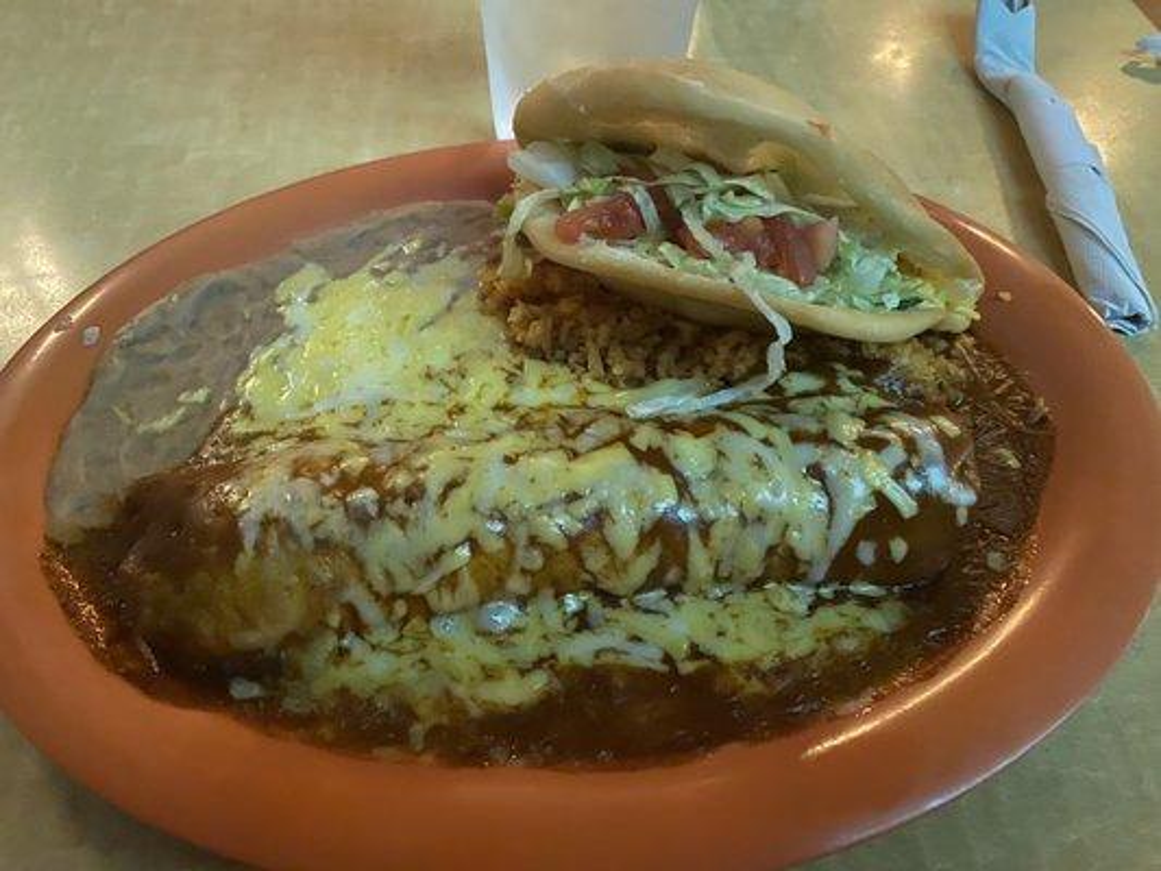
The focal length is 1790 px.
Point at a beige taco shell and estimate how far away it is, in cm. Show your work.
Pixel: (741, 149)
Opposite edges: (528, 96), (981, 288)
Size in the image = √((981 − 528)² + (288 − 96)²) = 492 px
Physical size ≈ 13.4 cm
Depth = focal length × physical size / size in the image = 1790 × 13.4 / 492 = 48.8 cm
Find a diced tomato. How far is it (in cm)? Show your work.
Pixel: (602, 221)
Opposite edges: (556, 227), (639, 214)
Size in the image = √((639 − 556)² + (227 − 214)²) = 84 px
Physical size ≈ 2.3 cm
Depth = focal length × physical size / size in the image = 1790 × 2.3 / 84 = 49.0 cm
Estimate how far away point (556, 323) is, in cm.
50.0
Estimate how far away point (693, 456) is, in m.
0.442
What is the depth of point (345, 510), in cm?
43.3
